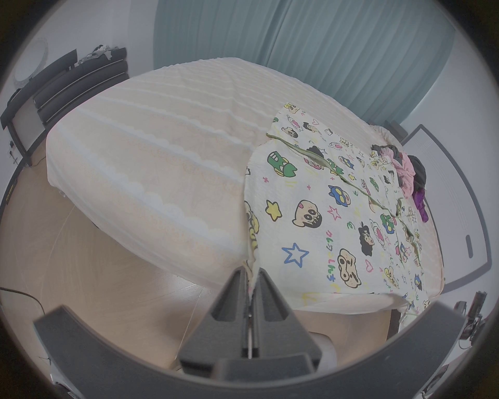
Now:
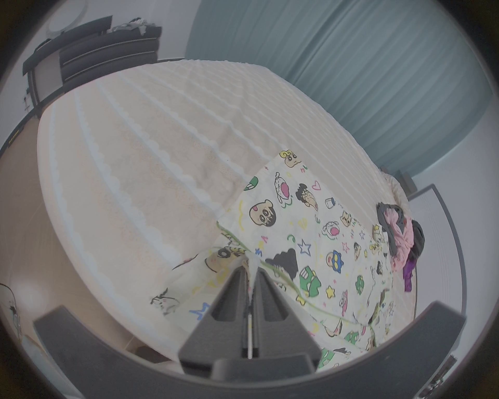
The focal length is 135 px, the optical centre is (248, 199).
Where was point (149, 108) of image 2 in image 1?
[163, 99]
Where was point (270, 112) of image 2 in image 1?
[257, 88]
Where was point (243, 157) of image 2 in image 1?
[253, 117]
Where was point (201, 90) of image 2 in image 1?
[196, 82]
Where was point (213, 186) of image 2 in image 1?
[241, 134]
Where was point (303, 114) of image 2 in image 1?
[284, 87]
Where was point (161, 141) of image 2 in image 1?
[188, 115]
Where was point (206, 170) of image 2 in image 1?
[231, 126]
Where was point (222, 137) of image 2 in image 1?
[231, 107]
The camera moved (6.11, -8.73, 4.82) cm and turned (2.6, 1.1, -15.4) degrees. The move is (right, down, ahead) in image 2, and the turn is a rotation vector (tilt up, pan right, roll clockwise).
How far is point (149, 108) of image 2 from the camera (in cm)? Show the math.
Same point in image 1: (163, 99)
Lens distortion: too large to triangulate
Estimated depth ~ 19.8 cm
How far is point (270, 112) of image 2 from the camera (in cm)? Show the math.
Same point in image 1: (257, 88)
Lens distortion: too large to triangulate
Estimated depth ~ 38.0 cm
